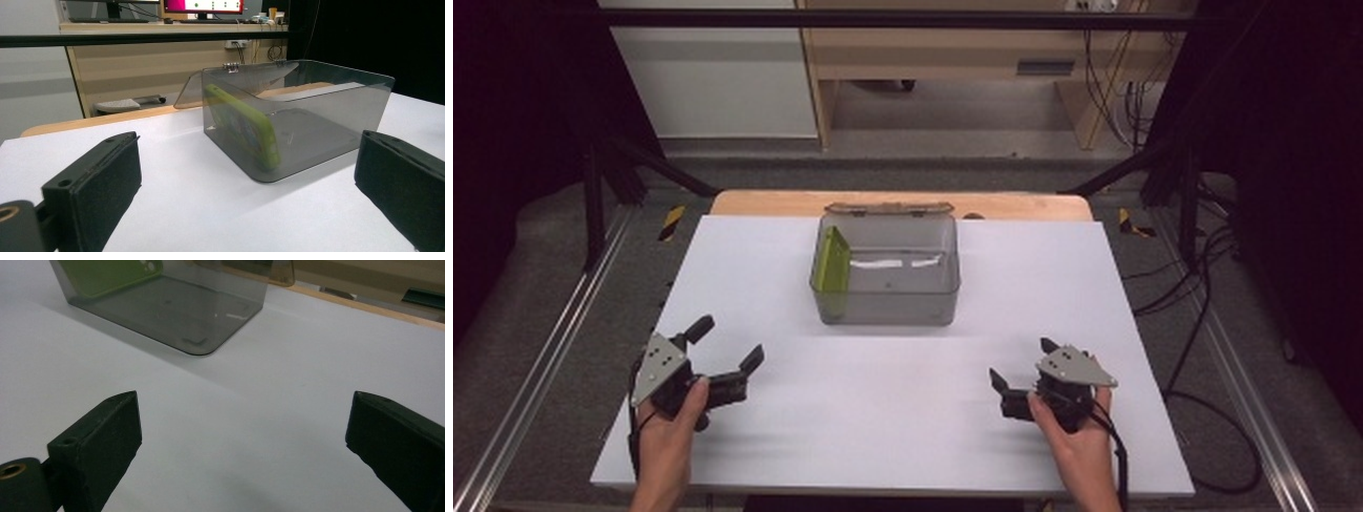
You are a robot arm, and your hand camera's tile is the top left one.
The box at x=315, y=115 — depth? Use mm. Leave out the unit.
242

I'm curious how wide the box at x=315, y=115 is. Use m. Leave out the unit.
0.255

